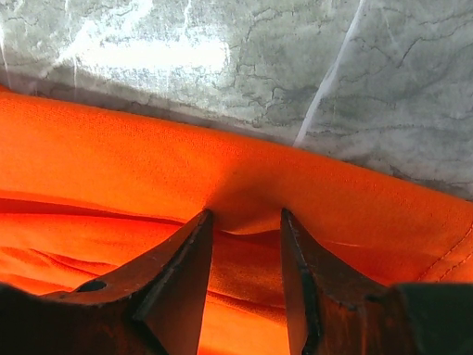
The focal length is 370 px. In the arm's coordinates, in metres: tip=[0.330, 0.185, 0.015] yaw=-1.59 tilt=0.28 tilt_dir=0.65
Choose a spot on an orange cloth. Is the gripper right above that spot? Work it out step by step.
Orange cloth: pixel (68, 189)
Going straight down, the gripper lands at: (244, 219)
Offset right in the image: about -0.074 m
Offset up in the image: about 0.010 m
Image right, in the arm's axes = (cos(yaw), sin(yaw)) = (cos(-1.59), sin(-1.59)) = (-0.019, -1.000)
Image up, in the arm's axes = (-sin(yaw), cos(yaw)) = (1.000, -0.019)
Move = offset right * image right + offset up * image up = -0.074 * (-0.019, -1.000) + 0.010 * (1.000, -0.019) = (0.011, 0.074) m
Goal = tip + move = (0.330, 0.185) + (0.011, 0.074) = (0.341, 0.259) m
Length of the move = sqrt(0.011^2 + 0.074^2) = 0.075 m
Lined up (within 0.02 m)? 0.075 >= 0.02, so no
